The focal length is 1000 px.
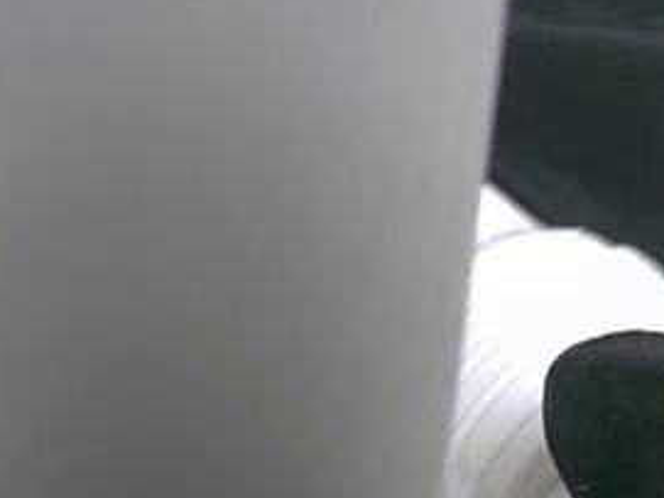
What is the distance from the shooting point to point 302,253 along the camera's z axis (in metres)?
0.057

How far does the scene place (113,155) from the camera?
52mm

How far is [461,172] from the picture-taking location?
6.9 cm

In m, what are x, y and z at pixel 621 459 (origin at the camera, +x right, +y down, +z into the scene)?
(0.023, 0.017, 0.084)

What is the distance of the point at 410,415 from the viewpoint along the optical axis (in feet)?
0.238

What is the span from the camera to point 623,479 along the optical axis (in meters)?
0.083

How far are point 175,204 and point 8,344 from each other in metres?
0.016

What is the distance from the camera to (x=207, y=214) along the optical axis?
0.054 m

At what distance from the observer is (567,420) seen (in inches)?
3.50

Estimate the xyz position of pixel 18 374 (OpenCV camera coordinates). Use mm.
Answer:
(-20, 8, 61)

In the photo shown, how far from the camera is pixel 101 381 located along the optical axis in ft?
0.192

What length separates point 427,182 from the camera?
63mm

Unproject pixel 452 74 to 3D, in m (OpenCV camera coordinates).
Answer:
(0.007, -0.011, 0.062)
